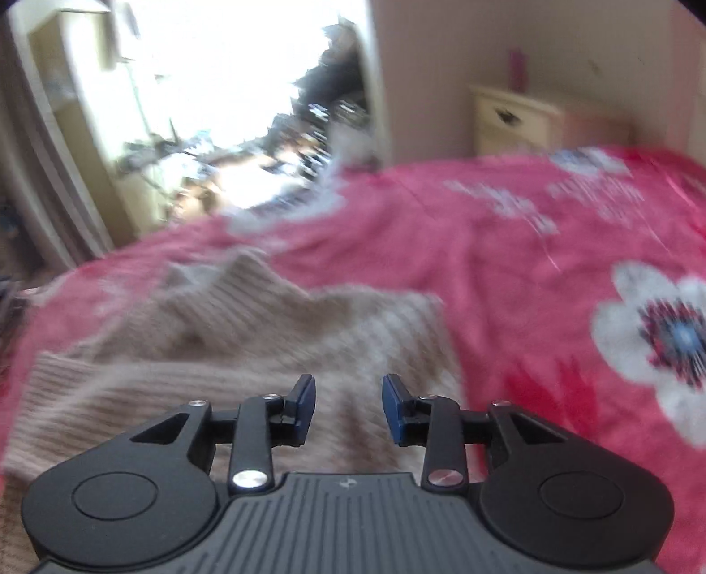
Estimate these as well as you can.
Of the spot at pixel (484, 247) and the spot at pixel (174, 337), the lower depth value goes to the spot at pixel (174, 337).
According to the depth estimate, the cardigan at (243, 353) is twenty-eight centimetres from the camera.
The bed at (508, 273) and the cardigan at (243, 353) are twenty-seven centimetres apart.
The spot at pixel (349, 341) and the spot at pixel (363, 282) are ten centimetres apart.
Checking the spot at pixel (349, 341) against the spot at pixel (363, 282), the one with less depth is the spot at pixel (349, 341).
